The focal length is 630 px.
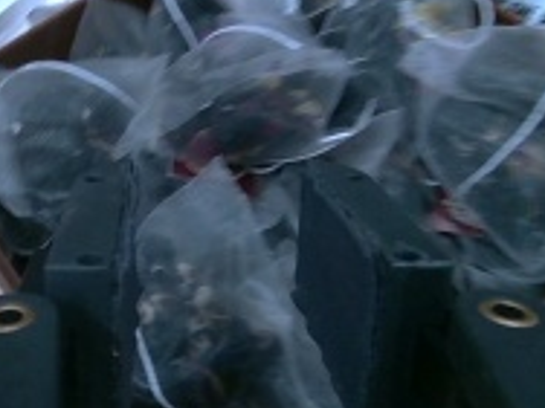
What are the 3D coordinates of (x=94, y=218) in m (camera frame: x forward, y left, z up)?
(0.082, 0.024, -0.002)

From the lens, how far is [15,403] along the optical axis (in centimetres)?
5.4

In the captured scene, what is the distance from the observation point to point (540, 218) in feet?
0.47

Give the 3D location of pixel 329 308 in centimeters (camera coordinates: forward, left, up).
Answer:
(9.1, -0.7, -1.4)

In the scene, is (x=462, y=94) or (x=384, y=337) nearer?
(x=384, y=337)

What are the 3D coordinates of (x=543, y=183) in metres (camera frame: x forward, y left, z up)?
(0.142, -0.055, 0.005)

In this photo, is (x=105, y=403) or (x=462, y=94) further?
(x=462, y=94)

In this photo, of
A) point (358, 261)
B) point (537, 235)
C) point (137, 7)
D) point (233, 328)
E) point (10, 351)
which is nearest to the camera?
point (10, 351)

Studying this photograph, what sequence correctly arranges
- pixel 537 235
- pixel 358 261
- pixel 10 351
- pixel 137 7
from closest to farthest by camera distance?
pixel 10 351 → pixel 358 261 → pixel 537 235 → pixel 137 7

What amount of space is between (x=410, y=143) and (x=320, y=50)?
29mm

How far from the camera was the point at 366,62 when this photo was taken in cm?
14.9

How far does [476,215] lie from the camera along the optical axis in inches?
5.68

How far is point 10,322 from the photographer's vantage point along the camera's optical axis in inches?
2.61

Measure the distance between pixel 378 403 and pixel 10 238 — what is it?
95mm

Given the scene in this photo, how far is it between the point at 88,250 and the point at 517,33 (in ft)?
0.38

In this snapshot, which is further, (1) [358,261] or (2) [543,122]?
(2) [543,122]

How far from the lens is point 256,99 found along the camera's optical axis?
13.7 centimetres

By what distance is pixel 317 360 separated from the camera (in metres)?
0.11

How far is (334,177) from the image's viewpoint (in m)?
0.10

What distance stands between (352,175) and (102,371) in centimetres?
4.8

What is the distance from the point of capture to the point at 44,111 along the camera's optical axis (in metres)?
0.14

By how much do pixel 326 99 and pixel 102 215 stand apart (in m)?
0.07

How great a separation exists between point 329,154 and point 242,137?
0.74 inches
